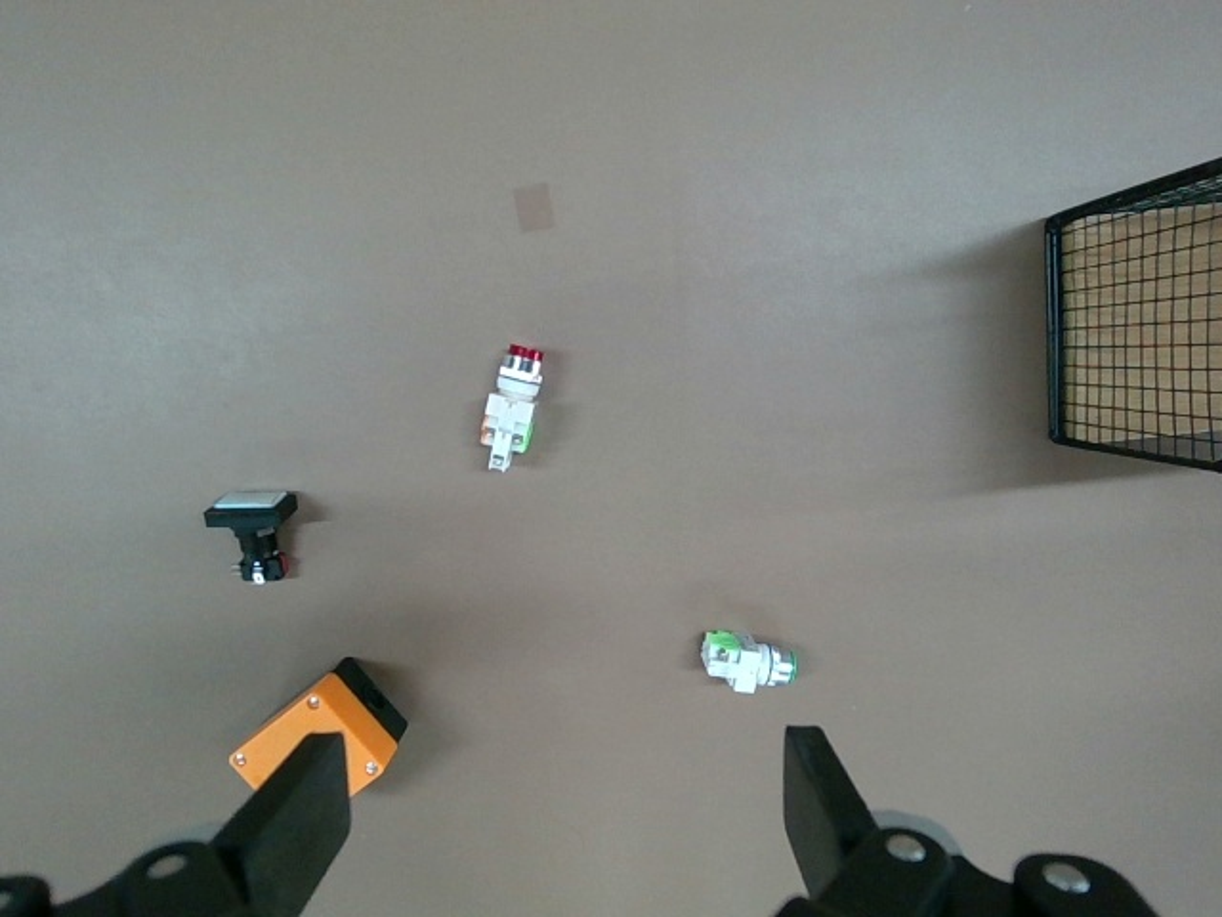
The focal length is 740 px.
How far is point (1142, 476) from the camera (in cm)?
52.2
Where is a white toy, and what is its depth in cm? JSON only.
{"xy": [506, 428], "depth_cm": 48.0}
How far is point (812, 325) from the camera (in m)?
0.50
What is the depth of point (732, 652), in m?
0.51
